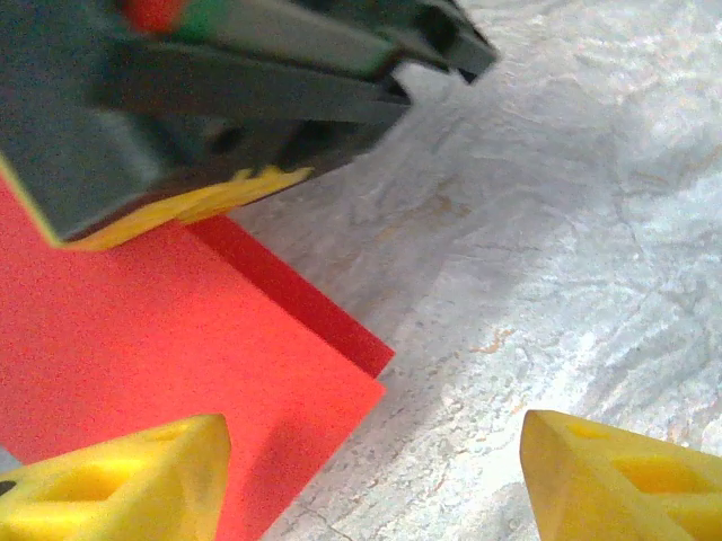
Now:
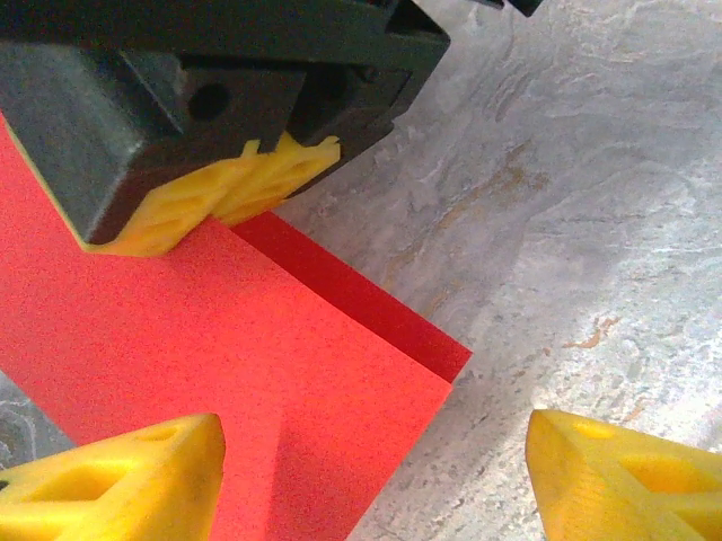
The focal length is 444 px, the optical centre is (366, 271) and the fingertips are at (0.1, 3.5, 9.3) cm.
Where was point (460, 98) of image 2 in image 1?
[403, 129]
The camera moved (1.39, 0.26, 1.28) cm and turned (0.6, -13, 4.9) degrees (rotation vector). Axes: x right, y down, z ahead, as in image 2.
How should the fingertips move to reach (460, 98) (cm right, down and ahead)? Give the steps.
Same point in image 1: (403, 129)
Lens distortion: small
Corrected for the turn = (403, 129) rotated by (-0.6, 13, -4.9) degrees = (495, 121)
Parallax in x = 495 - 460 = 35 px
Pixels from centre = 495 - 366 = 129 px
Depth = (focal length * move right - pixels from centre * move ahead) / parallax = (444 * 1.39 - 129 * 1.28) / 35 = (617.16 - 165.12) / 35 = 452.04 / 35 = 12.9 cm
Right of the camera = (x - centre x) * depth / focal length = (460 - 366) * 12.9 / 444 = 2.7 cm
Down from the camera = (y - centre y) * depth / focal length = (98 - 271) * 12.9 / 444 = -5.0 cm
From the fingertips = (right, down, depth) - fingertips = (2.7, -5.0, 12.9) - (0.1, 3.5, 9.3) = (2.6, -8.5, 3.6) cm
Would the fingertips close on that exact spot? no
